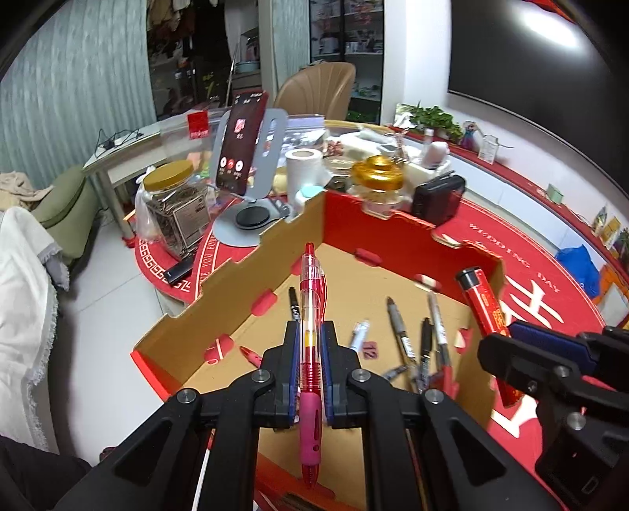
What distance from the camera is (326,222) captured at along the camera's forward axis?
33.6 centimetres

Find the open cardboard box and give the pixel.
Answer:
(236, 311)

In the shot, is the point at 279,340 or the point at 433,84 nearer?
the point at 279,340

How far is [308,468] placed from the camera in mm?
80

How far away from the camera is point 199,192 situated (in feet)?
1.362

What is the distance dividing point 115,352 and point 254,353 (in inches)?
32.31

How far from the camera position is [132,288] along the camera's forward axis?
2.863 feet

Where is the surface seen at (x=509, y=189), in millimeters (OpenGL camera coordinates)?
(1327, 519, -1115)

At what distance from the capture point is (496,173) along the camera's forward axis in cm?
113.5

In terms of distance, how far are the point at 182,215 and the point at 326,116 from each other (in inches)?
38.13

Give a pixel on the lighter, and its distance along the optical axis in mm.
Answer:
(487, 307), 96 mm

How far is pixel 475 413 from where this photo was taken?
124 mm

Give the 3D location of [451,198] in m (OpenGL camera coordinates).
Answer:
(0.261, 0.128, -0.371)

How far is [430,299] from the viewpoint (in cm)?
28.3

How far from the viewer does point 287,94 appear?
1210mm

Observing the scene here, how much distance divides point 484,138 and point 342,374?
6.051ft

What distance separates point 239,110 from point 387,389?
38.2 centimetres

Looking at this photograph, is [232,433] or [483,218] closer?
[232,433]

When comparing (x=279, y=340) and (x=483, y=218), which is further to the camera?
(x=483, y=218)
